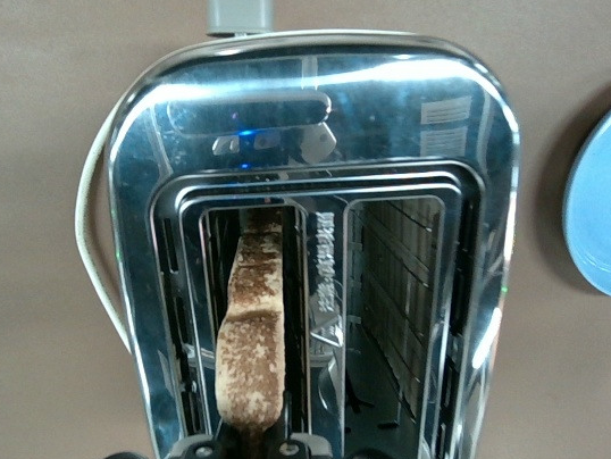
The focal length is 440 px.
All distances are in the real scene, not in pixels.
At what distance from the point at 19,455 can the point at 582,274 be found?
0.53 meters

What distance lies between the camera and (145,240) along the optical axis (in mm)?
154

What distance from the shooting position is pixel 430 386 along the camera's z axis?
0.19 meters

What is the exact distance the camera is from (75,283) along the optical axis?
0.34 m

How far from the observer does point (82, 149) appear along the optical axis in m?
0.31

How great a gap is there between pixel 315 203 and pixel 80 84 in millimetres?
232

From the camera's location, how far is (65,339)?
355 mm

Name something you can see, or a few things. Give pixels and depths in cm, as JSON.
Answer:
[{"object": "toaster", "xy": [307, 178], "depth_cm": 15.3}]

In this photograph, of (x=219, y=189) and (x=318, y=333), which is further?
(x=318, y=333)

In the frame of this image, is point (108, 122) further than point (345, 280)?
Yes

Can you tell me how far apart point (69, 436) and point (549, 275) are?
45.9 centimetres

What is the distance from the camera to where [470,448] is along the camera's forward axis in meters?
0.21

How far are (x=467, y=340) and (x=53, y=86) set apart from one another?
0.30m

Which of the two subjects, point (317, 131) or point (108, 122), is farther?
point (108, 122)

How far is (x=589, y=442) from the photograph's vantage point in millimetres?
472

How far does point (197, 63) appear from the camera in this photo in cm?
14.0

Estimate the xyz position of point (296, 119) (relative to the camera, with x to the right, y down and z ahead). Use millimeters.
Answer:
(-3, -36, 146)

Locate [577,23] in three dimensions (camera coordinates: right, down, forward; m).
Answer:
(0.198, -0.150, 0.334)
